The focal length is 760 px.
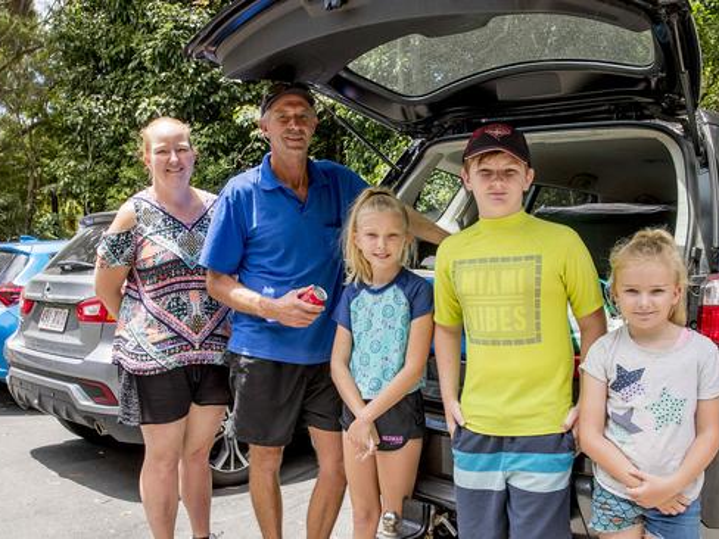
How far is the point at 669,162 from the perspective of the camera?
3.85 meters

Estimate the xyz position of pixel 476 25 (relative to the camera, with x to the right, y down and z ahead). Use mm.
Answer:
(394, -820, 2548)

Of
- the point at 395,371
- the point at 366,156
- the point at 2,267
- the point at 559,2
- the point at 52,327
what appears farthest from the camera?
the point at 366,156

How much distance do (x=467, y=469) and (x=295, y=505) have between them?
7.37 feet

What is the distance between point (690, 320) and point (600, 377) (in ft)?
1.12

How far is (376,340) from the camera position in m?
2.57

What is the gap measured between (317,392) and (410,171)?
3.97 ft

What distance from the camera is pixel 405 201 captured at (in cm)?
366

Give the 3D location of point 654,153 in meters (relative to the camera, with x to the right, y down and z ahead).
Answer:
(1.43, -0.56, 3.65)

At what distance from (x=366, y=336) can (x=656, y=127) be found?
1.29 meters

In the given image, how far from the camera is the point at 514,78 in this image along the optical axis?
2969 mm

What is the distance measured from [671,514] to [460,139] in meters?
1.85

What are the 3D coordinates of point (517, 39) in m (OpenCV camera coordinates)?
(0.57, -0.83, 2.71)

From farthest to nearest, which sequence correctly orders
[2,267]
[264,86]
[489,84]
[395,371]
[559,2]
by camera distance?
[264,86] → [2,267] → [489,84] → [395,371] → [559,2]

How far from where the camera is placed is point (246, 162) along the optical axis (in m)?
10.4

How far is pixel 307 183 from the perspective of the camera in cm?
300

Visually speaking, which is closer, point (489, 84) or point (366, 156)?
point (489, 84)

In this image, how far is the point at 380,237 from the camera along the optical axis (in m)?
2.57

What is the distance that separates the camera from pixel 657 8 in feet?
6.55

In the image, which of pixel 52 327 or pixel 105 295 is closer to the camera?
pixel 105 295

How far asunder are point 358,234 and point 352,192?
48 centimetres

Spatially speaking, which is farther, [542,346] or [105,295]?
[105,295]

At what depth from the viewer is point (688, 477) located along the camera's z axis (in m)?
2.01
